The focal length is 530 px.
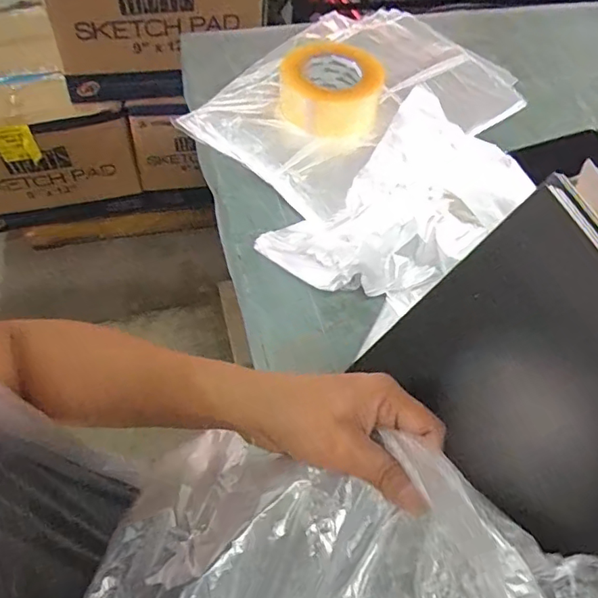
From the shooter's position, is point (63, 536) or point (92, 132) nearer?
point (63, 536)

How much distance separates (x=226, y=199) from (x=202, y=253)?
127.4cm

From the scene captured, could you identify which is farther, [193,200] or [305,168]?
[193,200]

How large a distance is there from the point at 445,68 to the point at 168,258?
4.430ft

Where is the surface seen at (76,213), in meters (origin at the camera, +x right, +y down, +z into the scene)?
(-0.740, -0.285, 1.761)

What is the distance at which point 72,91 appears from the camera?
4.965 feet

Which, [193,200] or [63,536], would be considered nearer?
[63,536]

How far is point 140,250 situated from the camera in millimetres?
1921

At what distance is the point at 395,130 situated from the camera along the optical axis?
64.0cm

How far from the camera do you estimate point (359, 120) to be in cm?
70.3

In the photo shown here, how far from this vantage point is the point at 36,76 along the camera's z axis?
5.162 feet

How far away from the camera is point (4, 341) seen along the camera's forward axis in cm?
35.4

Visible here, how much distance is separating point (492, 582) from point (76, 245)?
1877mm

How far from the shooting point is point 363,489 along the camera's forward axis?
29.7cm

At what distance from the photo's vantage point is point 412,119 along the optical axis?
24.07 inches

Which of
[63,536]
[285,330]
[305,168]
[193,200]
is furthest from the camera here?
[193,200]

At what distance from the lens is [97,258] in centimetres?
191.8

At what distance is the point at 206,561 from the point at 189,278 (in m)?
1.775

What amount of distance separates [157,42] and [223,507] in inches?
55.30

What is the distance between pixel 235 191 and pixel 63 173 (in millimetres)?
1135

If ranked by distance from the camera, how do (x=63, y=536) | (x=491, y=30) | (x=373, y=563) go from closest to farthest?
(x=373, y=563) → (x=63, y=536) → (x=491, y=30)

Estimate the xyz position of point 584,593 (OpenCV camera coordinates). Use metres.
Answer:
(0.114, 0.118, 0.212)

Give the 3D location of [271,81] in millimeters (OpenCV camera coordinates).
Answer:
(-39, -312, 759)
